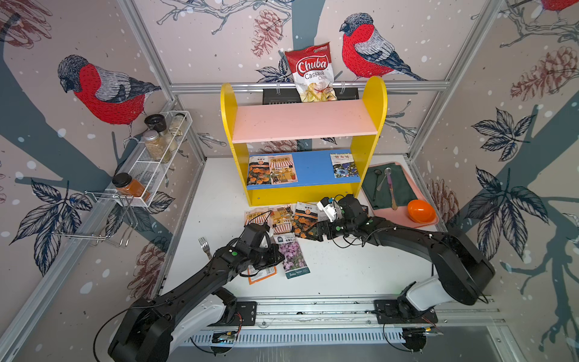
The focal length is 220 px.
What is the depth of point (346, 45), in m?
0.867
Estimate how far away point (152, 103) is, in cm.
87.5
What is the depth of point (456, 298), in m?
0.462
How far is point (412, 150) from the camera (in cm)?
123.1
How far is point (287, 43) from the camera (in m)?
0.853
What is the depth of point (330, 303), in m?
0.776
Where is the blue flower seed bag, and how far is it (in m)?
(344, 165), 0.996 m
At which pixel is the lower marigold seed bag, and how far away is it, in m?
(259, 167), 0.990 m
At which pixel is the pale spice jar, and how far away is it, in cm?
(177, 122), 87.7 cm
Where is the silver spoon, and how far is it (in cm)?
(387, 170), 113.7 cm
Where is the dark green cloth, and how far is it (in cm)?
(382, 185), 109.7 cm
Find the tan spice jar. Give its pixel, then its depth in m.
(155, 144), 0.722 m
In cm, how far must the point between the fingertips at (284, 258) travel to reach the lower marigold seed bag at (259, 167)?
40.2
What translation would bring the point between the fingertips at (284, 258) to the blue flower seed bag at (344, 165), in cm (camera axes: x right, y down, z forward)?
26.5, -35.2, 17.9
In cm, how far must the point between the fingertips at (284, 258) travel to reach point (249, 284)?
16.0
